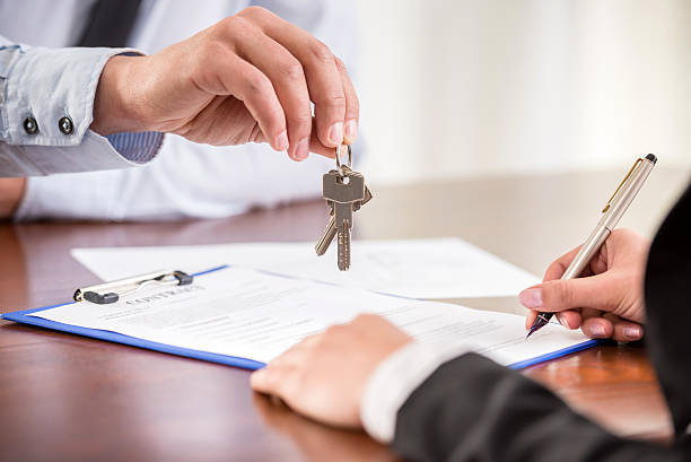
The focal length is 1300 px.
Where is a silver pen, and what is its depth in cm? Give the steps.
Location: (603, 226)
Edges: (526, 337), (650, 154)
Apparent size = √((650 - 526)² + (337 - 154)²) = 221 px
Physical size ≈ 12.9 cm
Depth = focal length × physical size / apparent size = 1300 × 12.9 / 221 = 75.9 cm
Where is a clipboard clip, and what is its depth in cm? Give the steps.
Location: (130, 286)
Edges: (72, 297), (192, 276)
Apparent size = √((192 - 72)² + (297 - 276)²) = 122 px
Physical size ≈ 7.5 cm
Depth = focal length × physical size / apparent size = 1300 × 7.5 / 122 = 79.9 cm
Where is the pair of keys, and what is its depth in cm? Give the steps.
Location: (342, 207)
Edges: (339, 269), (349, 146)
Apparent size = √((349 - 339)² + (269 - 146)²) = 123 px
Physical size ≈ 7.6 cm
Depth = focal length × physical size / apparent size = 1300 × 7.6 / 123 = 80.3 cm
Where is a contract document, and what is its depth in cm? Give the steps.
Location: (289, 316)
Edges: (5, 316), (592, 343)
Apparent size = √((592 - 5)² + (343 - 316)²) = 588 px
Physical size ≈ 34.0 cm
Depth = focal length × physical size / apparent size = 1300 × 34.0 / 588 = 75.2 cm
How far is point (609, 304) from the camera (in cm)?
71.7
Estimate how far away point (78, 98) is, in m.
0.927
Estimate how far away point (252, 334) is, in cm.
71.7
